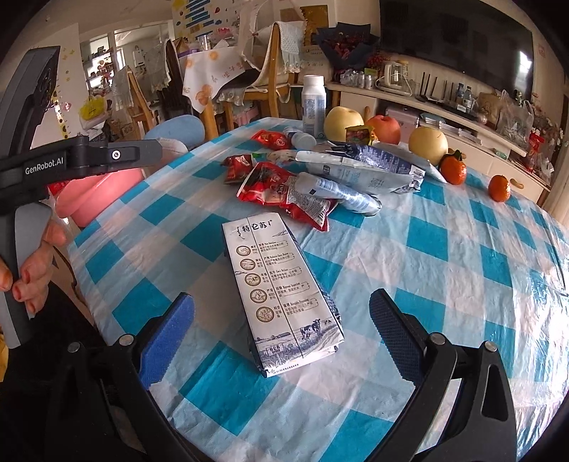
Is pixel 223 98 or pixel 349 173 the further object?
pixel 223 98

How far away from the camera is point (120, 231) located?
0.820 ft

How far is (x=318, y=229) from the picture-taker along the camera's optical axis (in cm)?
22.5

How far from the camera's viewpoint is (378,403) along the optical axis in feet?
0.350

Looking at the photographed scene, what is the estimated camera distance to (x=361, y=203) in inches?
8.22

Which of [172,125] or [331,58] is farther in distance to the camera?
[331,58]

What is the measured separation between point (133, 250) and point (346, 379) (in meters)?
0.262

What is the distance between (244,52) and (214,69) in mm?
238

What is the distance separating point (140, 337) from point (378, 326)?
108 millimetres

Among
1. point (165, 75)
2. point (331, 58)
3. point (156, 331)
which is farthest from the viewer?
point (331, 58)

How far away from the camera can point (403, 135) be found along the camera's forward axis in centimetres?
110.8

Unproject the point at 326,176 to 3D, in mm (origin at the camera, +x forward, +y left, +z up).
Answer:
(195, -42, 51)

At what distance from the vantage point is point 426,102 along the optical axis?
98.0 cm

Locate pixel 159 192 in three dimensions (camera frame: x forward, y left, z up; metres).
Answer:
(0.312, 0.198, 0.065)

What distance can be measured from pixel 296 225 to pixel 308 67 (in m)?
1.606

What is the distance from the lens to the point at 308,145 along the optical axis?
1.180 ft

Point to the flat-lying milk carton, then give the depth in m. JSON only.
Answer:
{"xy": [280, 298], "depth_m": 0.142}

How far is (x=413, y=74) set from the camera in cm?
101.0
